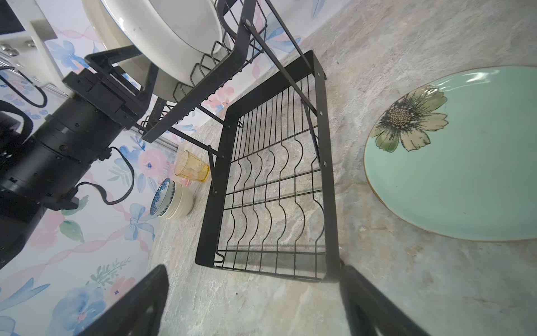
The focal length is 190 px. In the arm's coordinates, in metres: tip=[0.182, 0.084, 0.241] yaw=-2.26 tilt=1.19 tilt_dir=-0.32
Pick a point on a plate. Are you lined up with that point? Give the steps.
Plate: pixel (450, 158)
Where the gripper would land if lowered straight down: (375, 288)
Gap right in the picture ≈ 0.127 m
Gap up in the picture ≈ 0.126 m
Picture right, in the arm's axes = (cos(yaw), sin(yaw)) = (cos(-2.26), sin(-2.26)) = (-0.636, -0.772)
Picture up, in the arm's axes = (-sin(yaw), cos(yaw)) = (0.772, -0.636)
Move = gap right × picture right + gap up × picture up = 0.127 × (-0.636, -0.772) + 0.126 × (0.772, -0.636) = (0.017, -0.178) m
New position = tip + move = (0.182, 0.084) + (0.017, -0.178) = (0.199, -0.094) m
Length of the move = √(0.017² + (-0.178)²) = 0.179 m
Lined up (within 0.02 m)? 0.179 ≥ 0.02, so no
